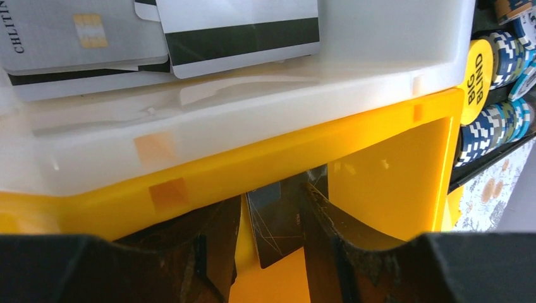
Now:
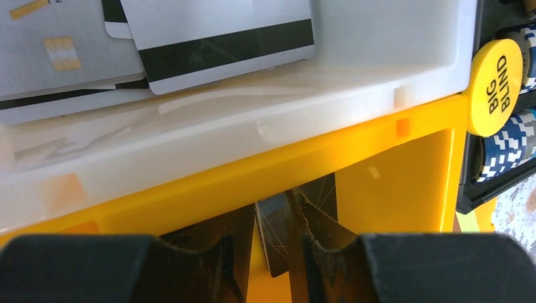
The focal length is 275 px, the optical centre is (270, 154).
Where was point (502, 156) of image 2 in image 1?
[476, 143]
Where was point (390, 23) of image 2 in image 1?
[398, 22]
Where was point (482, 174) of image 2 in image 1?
[460, 159]
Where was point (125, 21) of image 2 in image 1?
[154, 3]
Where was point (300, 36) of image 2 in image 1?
[308, 33]
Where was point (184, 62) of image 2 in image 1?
[206, 48]
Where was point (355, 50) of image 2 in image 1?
[362, 47]
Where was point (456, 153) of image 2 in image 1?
[453, 138]
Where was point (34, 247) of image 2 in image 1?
on the gripper
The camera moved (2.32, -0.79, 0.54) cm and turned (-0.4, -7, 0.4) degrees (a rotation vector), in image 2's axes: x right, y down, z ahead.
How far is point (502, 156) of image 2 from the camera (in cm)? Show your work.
Same point in image 1: (476, 143)
Lens distortion: small
Corrected for the turn = (476, 143) rotated by (0.4, 7, -0.4) degrees = (534, 138)
Parallax in x = 534 - 502 = 32 px
Pixels from centre = 534 - 270 = 264 px
Depth = (focal length * move right - pixels from centre * move ahead) / parallax = (275 * 2.32 - 264 * 0.54) / 32 = (638 - 142.56) / 32 = 495.44 / 32 = 15.5 cm
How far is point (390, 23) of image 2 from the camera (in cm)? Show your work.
Same point in image 1: (398, 22)
Lens distortion: small
Corrected for the turn = (398, 22) rotated by (0.4, 7, -0.4) degrees = (441, 9)
Parallax in x = 441 - 390 = 51 px
Pixels from centre = 441 - 270 = 171 px
Depth = (focal length * move right - pixels from centre * move ahead) / parallax = (275 * 2.32 - 171 * 0.54) / 51 = (638 - 92.34) / 51 = 545.66 / 51 = 10.7 cm
